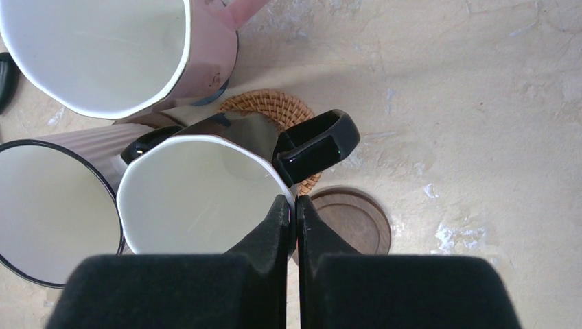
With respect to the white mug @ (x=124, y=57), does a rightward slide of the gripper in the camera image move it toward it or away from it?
away from it
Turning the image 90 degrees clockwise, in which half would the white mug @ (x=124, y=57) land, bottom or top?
top
